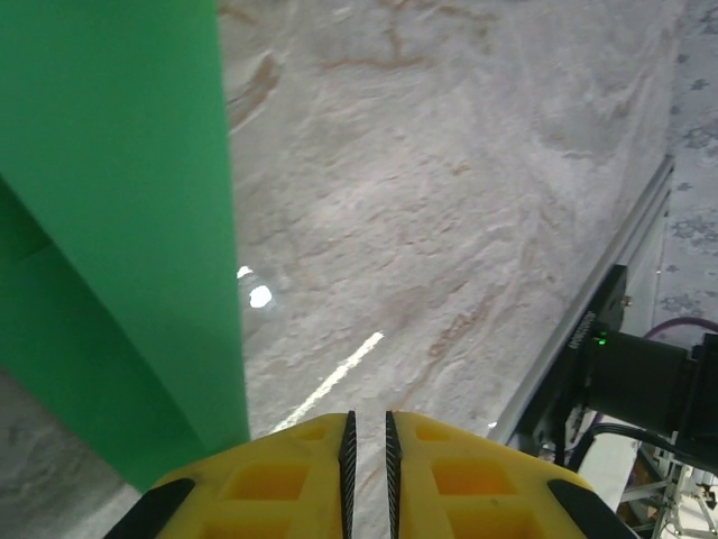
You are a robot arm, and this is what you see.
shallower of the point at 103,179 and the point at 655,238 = The point at 103,179
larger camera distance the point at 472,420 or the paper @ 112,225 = The point at 472,420
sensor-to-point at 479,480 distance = 7.0 cm
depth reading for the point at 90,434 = 8.1 cm
